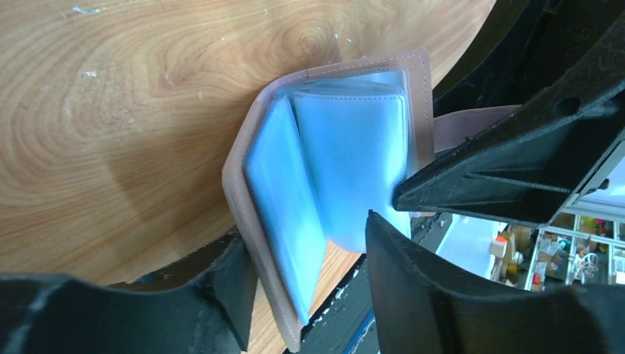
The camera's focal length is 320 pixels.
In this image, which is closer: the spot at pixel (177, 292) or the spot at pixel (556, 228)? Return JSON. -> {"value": "spot at pixel (177, 292)"}
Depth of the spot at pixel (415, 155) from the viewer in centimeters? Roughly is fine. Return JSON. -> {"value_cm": 17}
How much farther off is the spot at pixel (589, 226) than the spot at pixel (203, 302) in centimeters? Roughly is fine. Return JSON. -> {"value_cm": 453}
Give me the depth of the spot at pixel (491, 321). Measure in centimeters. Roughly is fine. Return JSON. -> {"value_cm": 5}
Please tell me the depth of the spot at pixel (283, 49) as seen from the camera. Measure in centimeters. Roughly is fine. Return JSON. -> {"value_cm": 16}
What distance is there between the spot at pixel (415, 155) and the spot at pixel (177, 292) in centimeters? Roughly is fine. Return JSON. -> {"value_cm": 14}
